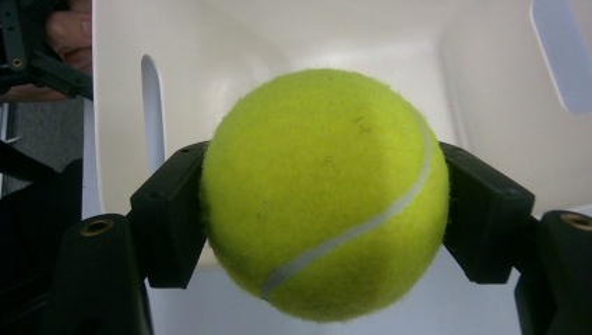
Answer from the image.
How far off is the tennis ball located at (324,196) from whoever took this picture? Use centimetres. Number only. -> 6.6
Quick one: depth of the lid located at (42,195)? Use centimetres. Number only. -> not in this picture
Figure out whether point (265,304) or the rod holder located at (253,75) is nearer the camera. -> not in this picture
